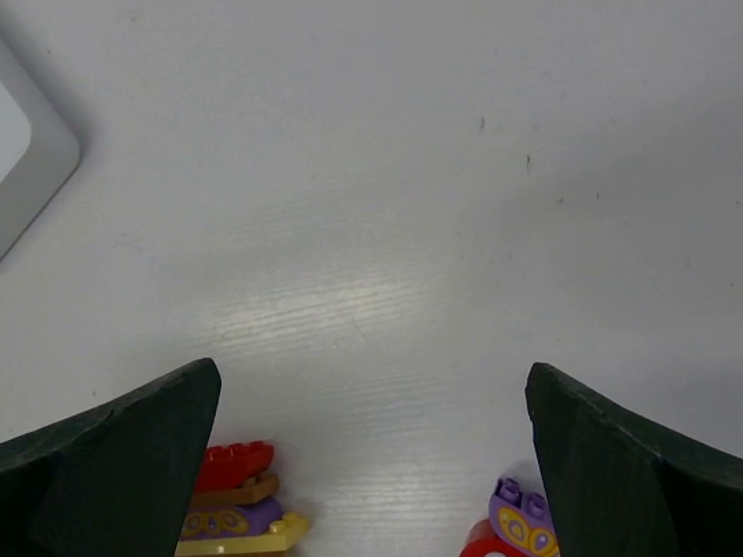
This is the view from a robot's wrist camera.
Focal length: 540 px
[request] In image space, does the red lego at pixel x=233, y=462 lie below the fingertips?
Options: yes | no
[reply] yes
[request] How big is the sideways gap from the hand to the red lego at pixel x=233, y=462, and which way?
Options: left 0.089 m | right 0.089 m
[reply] left 0.089 m
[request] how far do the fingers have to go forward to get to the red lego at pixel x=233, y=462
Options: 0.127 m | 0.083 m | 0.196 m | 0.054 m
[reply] 0.054 m
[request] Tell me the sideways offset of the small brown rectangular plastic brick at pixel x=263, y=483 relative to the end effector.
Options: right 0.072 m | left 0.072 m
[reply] left 0.072 m
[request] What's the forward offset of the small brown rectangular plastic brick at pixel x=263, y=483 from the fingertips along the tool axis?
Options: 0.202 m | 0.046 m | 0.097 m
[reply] 0.046 m
